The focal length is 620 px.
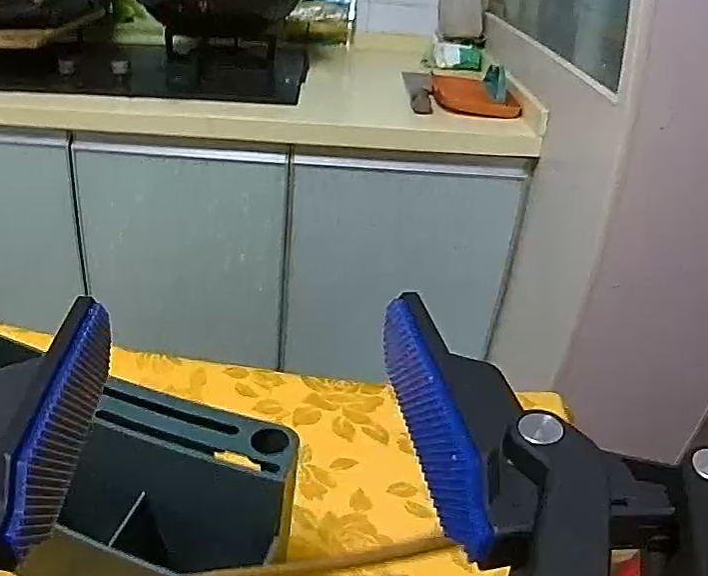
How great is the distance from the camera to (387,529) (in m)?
0.442

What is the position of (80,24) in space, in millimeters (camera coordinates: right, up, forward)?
(-544, 518, 1062)

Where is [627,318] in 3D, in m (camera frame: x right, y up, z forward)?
(0.365, -0.055, 0.765)

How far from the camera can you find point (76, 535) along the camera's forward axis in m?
0.278

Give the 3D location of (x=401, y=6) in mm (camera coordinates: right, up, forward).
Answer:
(127, 638, 1315)

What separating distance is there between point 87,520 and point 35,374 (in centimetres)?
30.9

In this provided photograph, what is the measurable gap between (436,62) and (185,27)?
0.540 metres

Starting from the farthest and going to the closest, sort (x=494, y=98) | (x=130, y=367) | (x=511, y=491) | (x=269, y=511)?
(x=494, y=98)
(x=130, y=367)
(x=269, y=511)
(x=511, y=491)

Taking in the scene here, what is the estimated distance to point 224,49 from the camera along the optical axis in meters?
1.186

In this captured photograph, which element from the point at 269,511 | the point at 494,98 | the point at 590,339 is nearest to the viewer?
the point at 269,511

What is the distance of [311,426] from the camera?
0.526m

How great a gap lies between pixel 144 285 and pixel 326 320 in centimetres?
32.8

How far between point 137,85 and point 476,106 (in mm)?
579

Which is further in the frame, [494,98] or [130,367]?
[494,98]

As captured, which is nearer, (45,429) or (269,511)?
(45,429)

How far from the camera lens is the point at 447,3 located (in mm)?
1209

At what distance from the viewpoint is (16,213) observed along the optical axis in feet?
3.186

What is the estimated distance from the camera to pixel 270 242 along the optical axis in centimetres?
100.2

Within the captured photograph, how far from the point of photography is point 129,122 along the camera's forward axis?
88.1 centimetres

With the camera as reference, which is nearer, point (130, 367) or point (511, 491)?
point (511, 491)

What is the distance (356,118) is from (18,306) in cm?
75.2

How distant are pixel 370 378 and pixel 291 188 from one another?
41.4 cm

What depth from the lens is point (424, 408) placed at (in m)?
0.102
